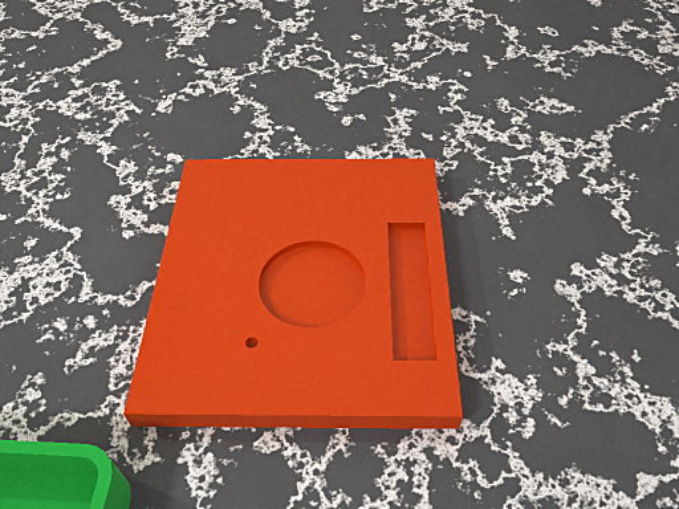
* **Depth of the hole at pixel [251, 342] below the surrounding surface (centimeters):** 0.3 cm
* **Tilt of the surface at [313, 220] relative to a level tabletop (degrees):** 0°
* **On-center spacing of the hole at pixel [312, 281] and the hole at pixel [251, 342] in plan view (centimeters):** 4.5 cm
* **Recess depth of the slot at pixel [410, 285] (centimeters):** 0.5 cm
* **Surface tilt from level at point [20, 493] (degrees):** 0°
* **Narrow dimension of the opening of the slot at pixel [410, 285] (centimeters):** 2.0 cm
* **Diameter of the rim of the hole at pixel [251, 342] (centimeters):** 0.6 cm
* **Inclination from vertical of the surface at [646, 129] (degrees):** 90°
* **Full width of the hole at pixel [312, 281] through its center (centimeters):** 5.5 cm
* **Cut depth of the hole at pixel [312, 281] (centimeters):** 0.4 cm
